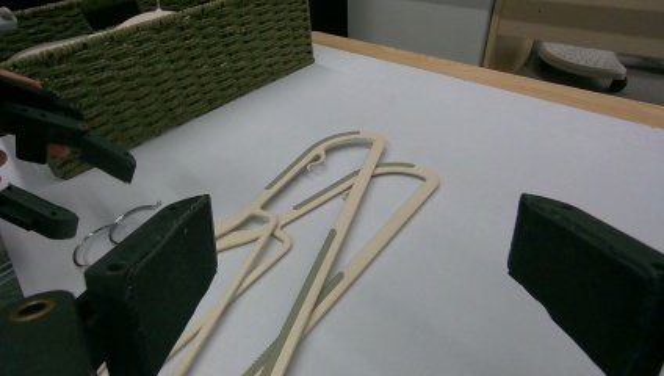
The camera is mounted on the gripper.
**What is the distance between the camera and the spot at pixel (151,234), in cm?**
7.2

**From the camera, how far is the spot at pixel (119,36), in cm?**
34.2

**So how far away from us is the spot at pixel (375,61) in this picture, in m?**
0.519

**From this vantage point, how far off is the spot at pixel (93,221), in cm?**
30.9

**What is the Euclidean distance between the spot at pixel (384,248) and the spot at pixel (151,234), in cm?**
20.3

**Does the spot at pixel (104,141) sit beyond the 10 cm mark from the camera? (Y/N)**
Y.

